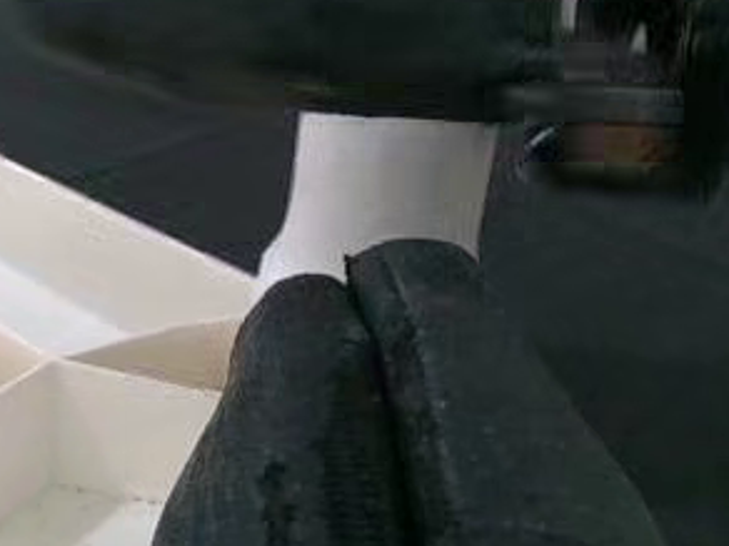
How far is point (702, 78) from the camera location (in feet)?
0.44

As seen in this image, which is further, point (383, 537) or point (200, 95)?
point (200, 95)

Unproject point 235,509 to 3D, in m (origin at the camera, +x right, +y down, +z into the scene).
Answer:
(-0.008, 0.015, 0.065)

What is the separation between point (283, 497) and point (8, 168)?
18.1 centimetres

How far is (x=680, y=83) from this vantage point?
135 millimetres

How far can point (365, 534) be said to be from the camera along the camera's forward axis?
0.06 metres

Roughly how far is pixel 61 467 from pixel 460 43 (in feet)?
0.31

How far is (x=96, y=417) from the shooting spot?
164 mm

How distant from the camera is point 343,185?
164mm

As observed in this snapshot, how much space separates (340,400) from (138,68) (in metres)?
0.09

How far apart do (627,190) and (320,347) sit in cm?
8.3

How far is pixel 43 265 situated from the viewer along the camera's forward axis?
0.22 metres

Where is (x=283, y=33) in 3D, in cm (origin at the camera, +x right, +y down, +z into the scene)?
(-1.2, -3.4, 14.0)

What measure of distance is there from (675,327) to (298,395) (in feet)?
0.84

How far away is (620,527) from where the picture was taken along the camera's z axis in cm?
6.4

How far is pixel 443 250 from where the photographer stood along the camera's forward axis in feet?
0.30

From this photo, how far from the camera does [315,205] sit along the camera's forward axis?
169mm

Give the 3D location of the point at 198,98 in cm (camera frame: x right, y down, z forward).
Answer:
(-2.6, -2.7, 15.3)
